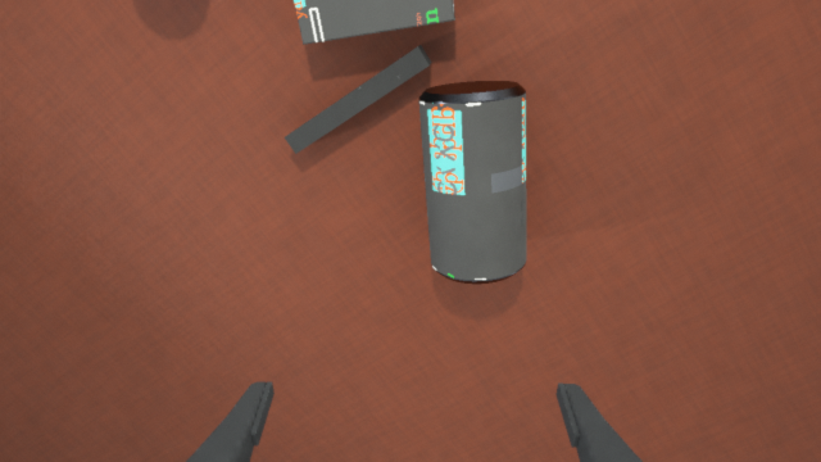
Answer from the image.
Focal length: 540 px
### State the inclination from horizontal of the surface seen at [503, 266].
29 deg

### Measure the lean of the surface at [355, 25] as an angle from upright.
90 deg

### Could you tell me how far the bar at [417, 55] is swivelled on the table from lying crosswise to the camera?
33 deg

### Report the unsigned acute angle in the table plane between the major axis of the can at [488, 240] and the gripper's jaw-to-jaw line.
85 deg

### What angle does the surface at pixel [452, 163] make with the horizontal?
25 deg

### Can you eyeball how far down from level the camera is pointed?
67 deg

